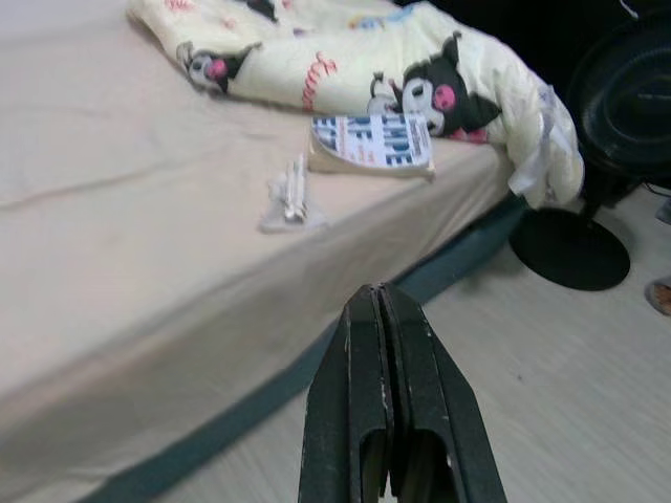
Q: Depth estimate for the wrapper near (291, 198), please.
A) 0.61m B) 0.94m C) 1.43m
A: A
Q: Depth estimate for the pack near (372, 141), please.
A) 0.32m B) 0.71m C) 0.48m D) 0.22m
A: B
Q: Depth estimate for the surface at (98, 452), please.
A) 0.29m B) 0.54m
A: B
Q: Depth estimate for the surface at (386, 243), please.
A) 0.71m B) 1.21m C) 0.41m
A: A
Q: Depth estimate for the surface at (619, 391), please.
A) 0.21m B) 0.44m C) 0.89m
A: C
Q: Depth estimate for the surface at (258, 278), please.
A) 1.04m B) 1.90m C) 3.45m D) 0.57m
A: D
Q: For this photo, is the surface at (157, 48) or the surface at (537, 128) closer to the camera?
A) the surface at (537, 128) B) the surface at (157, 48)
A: A
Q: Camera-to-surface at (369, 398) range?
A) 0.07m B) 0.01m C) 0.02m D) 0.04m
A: A
